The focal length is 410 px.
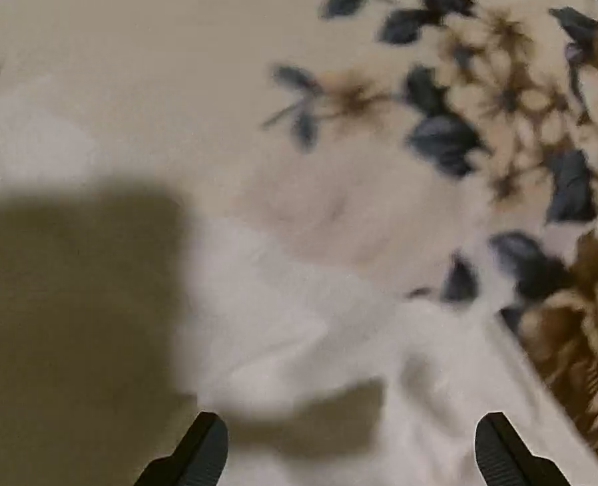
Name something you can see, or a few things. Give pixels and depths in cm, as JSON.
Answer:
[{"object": "floral blanket", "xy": [227, 55], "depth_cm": 15.0}, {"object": "white pants", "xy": [92, 282], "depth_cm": 14.1}]

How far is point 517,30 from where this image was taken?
0.171 m

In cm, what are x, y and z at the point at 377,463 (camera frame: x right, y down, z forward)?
(3.2, 9.4, 15.6)

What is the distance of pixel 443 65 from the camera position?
6.44 inches

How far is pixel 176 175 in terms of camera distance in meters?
0.146

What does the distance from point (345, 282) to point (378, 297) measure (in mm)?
14

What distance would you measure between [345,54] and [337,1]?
0.029 m

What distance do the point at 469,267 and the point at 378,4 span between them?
0.125 m

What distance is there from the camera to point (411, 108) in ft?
0.525

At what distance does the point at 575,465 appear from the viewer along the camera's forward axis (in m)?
0.162

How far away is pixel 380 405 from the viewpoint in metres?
0.155

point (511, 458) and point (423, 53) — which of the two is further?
point (423, 53)

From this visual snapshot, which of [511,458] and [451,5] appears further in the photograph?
[451,5]

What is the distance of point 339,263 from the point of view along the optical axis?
153 mm

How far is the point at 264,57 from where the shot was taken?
15.2cm

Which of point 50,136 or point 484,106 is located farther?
point 484,106

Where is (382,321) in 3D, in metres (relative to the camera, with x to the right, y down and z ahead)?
(0.032, 0.030, 0.154)

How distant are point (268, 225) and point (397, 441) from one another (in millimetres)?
105
